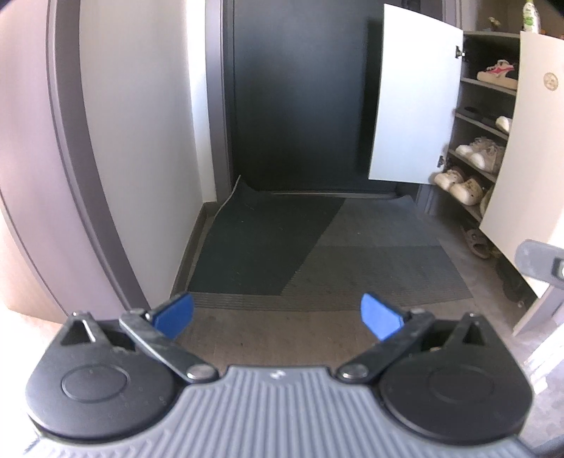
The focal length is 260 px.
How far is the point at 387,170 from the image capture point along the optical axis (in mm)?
1065

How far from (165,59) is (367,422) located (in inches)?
33.34

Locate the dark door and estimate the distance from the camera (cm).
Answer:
(300,95), 101.2 cm

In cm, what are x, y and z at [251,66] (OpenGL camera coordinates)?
(-12.8, 72.2, -92.6)

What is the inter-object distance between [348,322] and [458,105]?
1.02m

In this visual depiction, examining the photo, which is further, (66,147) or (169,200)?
(169,200)

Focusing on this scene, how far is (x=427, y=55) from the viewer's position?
74.2cm

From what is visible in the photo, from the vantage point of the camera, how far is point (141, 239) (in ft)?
1.73

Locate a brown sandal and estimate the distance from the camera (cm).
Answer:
(478, 243), 96.9 cm

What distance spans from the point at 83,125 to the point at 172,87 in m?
0.48

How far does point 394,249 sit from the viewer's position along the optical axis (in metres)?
0.97

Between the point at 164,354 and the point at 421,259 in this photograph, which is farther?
the point at 421,259

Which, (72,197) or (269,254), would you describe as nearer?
(72,197)

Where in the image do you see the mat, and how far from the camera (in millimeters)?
(317, 254), 941 millimeters

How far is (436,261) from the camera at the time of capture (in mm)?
919

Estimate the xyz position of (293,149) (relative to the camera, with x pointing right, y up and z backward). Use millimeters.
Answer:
(51, 408, -1166)

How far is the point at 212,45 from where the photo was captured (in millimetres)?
741

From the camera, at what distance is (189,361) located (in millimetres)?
66

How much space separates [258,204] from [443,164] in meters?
0.90

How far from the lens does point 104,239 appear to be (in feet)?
1.21
